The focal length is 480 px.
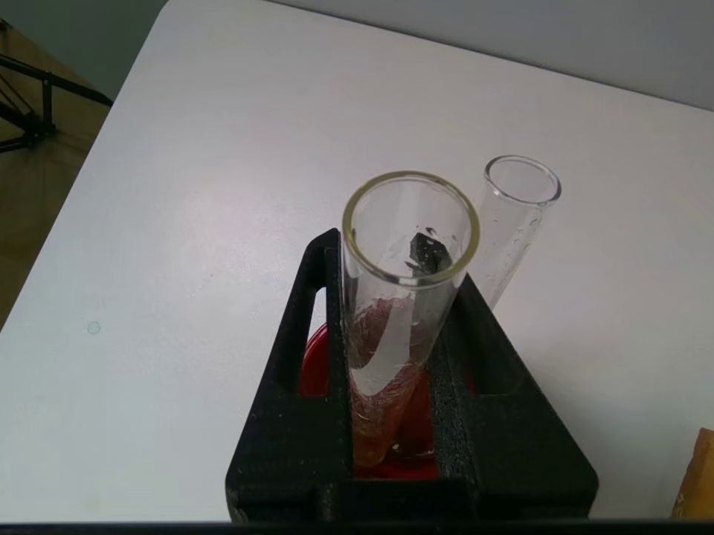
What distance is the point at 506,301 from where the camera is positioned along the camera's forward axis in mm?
259

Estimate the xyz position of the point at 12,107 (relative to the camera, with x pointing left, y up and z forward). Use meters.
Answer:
(0.976, 0.453, 1.306)

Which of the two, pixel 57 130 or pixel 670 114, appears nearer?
pixel 670 114

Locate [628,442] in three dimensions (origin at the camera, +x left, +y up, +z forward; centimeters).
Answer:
(-13.2, -8.5, 23.7)

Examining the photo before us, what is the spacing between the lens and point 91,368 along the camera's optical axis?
0.969 feet

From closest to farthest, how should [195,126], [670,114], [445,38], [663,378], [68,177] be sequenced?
1. [663,378]
2. [670,114]
3. [445,38]
4. [195,126]
5. [68,177]

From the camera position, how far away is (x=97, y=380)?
0.962 feet

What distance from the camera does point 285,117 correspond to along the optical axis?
30.4 centimetres

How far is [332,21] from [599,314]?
0.241 metres

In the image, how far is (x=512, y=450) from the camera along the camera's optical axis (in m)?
0.072

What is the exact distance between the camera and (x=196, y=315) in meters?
0.289

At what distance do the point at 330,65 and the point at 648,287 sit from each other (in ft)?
0.737

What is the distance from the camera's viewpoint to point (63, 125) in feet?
4.334

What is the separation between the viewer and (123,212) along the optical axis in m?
0.312

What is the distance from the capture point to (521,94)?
27.9 cm

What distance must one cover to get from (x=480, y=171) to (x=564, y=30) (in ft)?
0.263

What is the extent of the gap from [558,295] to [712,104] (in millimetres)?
127

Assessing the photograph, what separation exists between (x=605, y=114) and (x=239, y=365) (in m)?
0.251

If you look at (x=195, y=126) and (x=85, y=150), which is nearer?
(x=195, y=126)

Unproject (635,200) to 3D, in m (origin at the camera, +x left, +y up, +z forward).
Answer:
(-0.147, 0.035, 0.257)

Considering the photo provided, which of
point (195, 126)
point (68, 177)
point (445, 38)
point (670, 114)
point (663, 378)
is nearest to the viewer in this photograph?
point (663, 378)

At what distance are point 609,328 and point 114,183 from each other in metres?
0.313

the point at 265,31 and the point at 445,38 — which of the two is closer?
the point at 445,38
